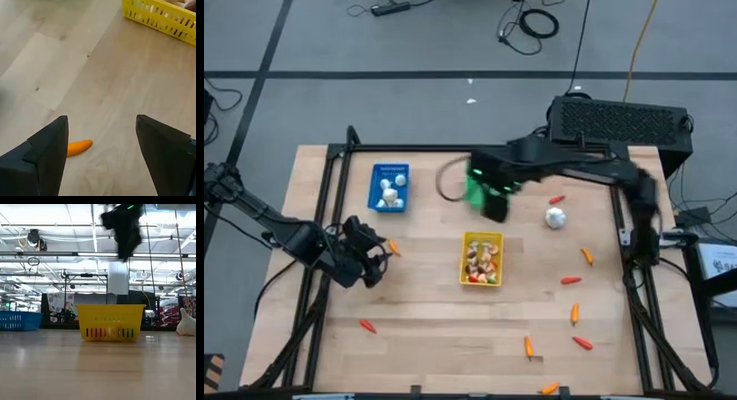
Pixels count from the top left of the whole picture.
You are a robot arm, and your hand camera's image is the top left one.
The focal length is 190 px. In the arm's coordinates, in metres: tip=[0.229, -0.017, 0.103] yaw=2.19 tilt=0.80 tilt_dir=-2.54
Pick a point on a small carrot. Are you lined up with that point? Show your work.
Small carrot: at (78, 147)
Where the gripper would land, going straight down: (90, 154)
Error right in the image: about -0.015 m
Error up in the image: about 0.005 m
Image right, in the arm's axes = (cos(yaw), sin(yaw)) = (cos(2.19), sin(2.19)) = (-0.580, 0.814)
Image up, in the arm's axes = (-sin(yaw), cos(yaw)) = (-0.814, -0.580)
Move = error right * image right + error up * image up = -0.015 * (-0.580, 0.814) + 0.005 * (-0.814, -0.580) = (0.005, -0.015) m
Goal = tip + move = (0.229, -0.017) + (0.005, -0.015) = (0.234, -0.032) m
Length of the move = sqrt(0.005^2 + (-0.015)^2) = 0.016 m
Lined up (within 0.02 m)? 0.016 < 0.02, so yes
